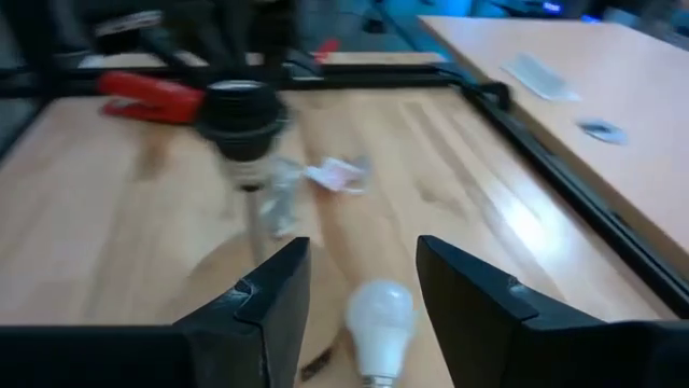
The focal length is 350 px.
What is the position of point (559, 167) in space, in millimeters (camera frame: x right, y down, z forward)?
(313, -33, 506)

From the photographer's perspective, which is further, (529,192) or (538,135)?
(538,135)

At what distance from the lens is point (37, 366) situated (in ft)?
0.11

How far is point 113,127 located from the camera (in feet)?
1.71

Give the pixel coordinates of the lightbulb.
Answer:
[379,313]

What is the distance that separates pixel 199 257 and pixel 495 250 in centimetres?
32.4

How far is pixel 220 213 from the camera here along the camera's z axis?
409 mm

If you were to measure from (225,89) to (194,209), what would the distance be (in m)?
0.28

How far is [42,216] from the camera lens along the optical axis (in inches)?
15.22

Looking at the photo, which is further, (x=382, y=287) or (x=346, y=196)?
(x=346, y=196)

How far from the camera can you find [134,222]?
1.279 ft

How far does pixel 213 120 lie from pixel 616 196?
1.801ft

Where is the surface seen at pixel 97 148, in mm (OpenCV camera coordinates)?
(-340, -58, 481)

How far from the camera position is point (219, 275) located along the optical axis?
1.140 ft

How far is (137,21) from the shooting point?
272mm

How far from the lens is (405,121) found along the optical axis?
1.970ft

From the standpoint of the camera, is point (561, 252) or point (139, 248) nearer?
point (139, 248)

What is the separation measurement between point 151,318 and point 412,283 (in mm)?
247
